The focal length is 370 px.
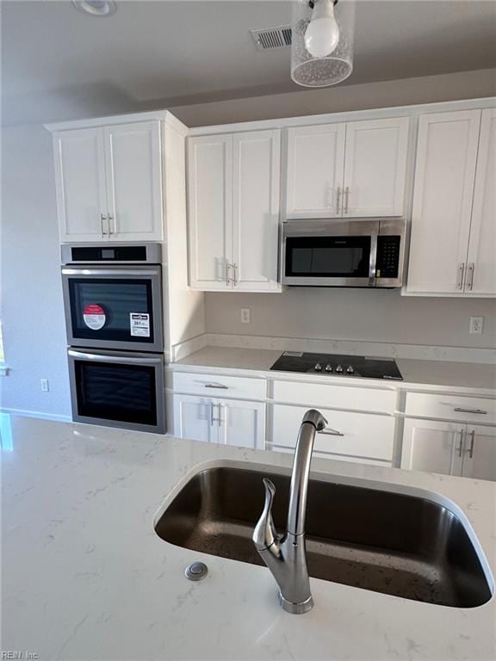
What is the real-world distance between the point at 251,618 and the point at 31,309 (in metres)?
3.50

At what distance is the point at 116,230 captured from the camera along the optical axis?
7.70 feet

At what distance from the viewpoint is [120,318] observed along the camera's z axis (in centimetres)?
241

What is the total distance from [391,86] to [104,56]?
1.74 metres

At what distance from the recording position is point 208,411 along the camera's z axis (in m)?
2.33

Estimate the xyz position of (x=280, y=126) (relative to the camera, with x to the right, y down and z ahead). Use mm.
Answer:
(197, -1240, 2238)

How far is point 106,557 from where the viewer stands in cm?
75

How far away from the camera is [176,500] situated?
97 centimetres

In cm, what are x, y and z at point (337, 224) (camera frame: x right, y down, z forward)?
(53, -63, 217)

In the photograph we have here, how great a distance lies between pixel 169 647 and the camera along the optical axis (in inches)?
22.5

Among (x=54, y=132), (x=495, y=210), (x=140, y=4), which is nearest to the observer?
(x=140, y=4)

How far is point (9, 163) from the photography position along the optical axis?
3.24 meters

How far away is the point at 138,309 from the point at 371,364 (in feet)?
5.02

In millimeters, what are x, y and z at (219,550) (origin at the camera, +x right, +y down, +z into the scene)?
(-80, 613, 1025)

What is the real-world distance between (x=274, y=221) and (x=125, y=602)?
2083mm

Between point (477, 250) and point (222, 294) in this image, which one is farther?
point (222, 294)

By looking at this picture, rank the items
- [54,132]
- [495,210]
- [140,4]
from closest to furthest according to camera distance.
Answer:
1. [140,4]
2. [495,210]
3. [54,132]

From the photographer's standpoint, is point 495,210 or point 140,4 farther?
point 495,210

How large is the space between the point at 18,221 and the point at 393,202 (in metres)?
3.14

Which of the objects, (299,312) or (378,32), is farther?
(299,312)

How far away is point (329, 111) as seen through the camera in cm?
246

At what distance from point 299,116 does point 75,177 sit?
60.0 inches

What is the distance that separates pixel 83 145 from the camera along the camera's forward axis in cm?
233
